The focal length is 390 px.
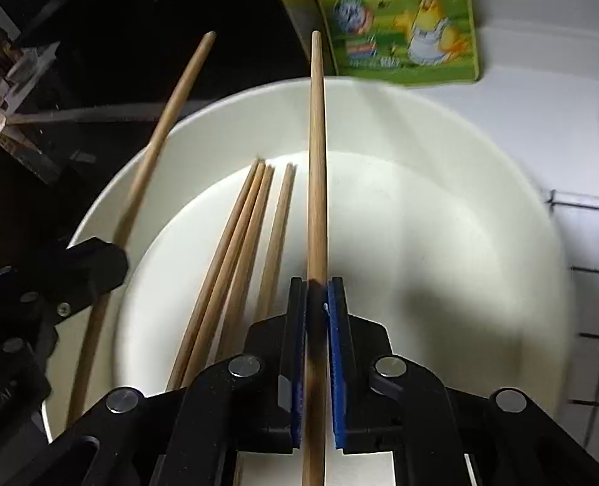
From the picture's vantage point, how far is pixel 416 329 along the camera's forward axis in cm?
19.1

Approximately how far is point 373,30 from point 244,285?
0.22 m

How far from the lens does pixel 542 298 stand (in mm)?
139

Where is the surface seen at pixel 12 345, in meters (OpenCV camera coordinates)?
(-0.078, 0.030, 0.081)

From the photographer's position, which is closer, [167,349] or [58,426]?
[58,426]

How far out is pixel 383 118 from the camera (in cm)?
21.4

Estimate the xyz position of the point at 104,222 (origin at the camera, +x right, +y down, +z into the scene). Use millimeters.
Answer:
(-138, -11, 248)

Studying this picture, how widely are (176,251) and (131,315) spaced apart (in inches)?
2.32

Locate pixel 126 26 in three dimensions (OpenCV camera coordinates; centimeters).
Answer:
(-17.4, -20.7, 30.6)

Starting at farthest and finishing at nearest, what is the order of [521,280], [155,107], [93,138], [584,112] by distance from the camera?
[93,138], [155,107], [584,112], [521,280]

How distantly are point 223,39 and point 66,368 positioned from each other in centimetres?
27.6

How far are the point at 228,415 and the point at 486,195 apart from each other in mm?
165

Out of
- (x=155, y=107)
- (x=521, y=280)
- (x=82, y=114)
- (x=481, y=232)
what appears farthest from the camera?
(x=82, y=114)

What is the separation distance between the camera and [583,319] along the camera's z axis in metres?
0.17

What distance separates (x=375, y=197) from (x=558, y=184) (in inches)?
5.11

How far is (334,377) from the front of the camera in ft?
0.28

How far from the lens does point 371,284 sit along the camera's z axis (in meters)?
0.21

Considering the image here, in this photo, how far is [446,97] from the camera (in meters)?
0.28

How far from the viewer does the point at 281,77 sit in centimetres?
29.9

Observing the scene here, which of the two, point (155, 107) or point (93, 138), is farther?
point (93, 138)

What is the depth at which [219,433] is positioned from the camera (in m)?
0.06

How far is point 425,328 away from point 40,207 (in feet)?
1.02

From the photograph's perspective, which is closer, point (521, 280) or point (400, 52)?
point (521, 280)
